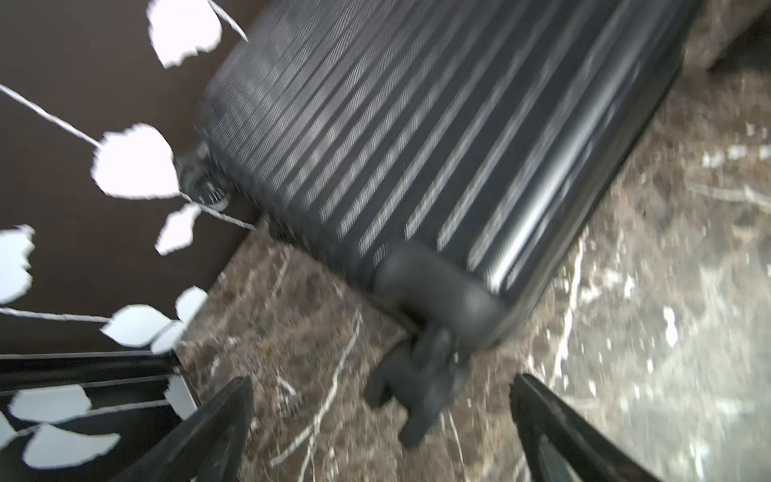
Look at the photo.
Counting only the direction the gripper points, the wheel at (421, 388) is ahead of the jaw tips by 3.6 centimeters.
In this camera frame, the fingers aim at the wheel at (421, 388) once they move down.
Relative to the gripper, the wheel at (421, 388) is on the right.
